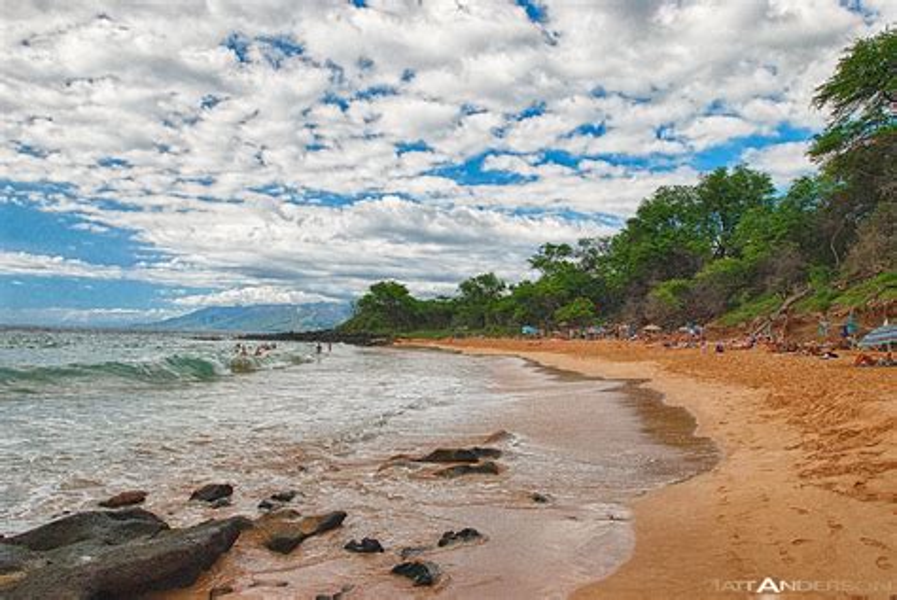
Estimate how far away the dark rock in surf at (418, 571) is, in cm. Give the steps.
Edges: (392, 567), (439, 578)
Physical size ~ 39.5 cm
Apparent size = sqrt((439 - 392)**2 + (578 - 567)**2) = 48 px
Focal length ~ 580 px
Depth = focal length * physical size / apparent size = 580 * 39.5 / 48 = 477.3 cm
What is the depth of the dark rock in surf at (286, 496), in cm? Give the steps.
Edges: (270, 498), (297, 495)
Physical size ~ 33.9 cm
Apparent size = sqrt((297 - 270)**2 + (498 - 495)**2) = 27 px
Depth = focal length * physical size / apparent size = 580 * 33.9 / 27 = 728.2 cm
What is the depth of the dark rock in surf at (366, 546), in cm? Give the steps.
Edges: (343, 547), (383, 547)
Physical size ~ 36.8 cm
Apparent size = 383 - 343 = 40 px
Depth = focal length * physical size / apparent size = 580 * 36.8 / 40 = 533.6 cm
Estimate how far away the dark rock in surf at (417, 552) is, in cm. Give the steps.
Edges: (398, 554), (432, 546)
Physical size ~ 31.5 cm
Apparent size = sqrt((432 - 398)**2 + (554 - 546)**2) = 35 px
Depth = focal length * physical size / apparent size = 580 * 31.5 / 35 = 522.0 cm
